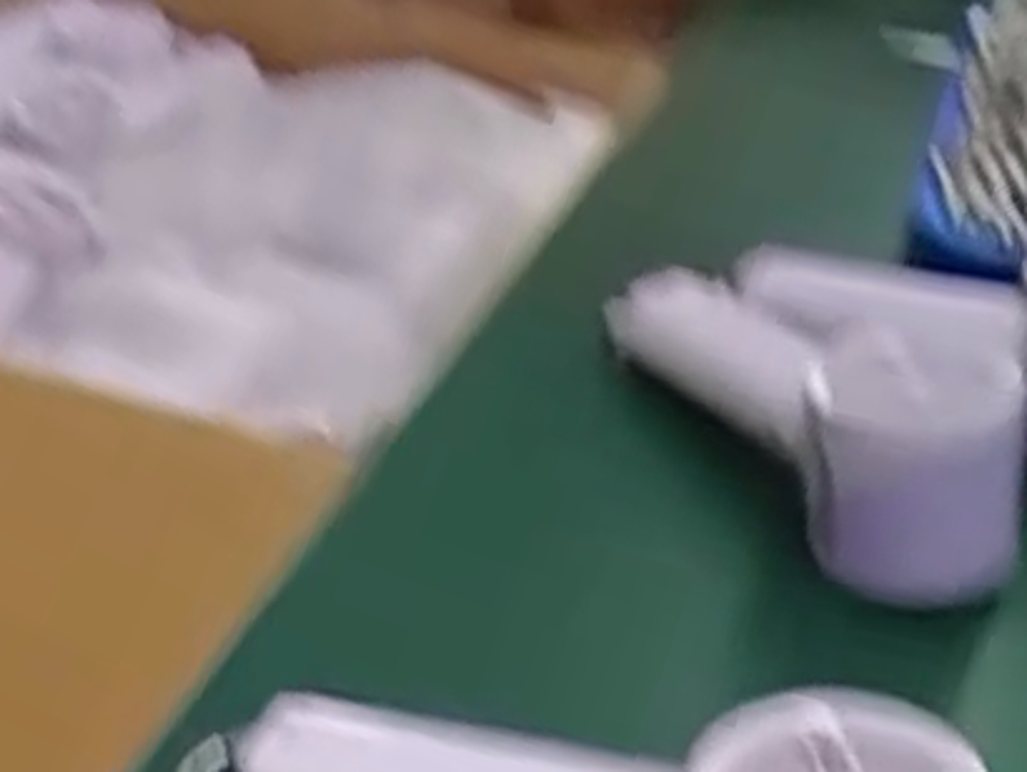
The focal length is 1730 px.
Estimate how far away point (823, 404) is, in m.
0.548
